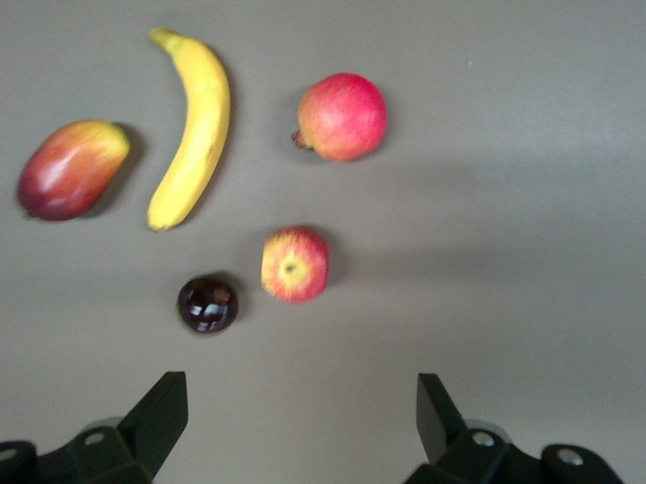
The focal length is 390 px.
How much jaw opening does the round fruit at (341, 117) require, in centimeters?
7.9
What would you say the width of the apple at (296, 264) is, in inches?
2.4
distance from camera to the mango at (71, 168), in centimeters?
35.1
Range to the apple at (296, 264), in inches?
14.0
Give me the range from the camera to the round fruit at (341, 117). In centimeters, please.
32.2
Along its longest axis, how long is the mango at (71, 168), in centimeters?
11.8
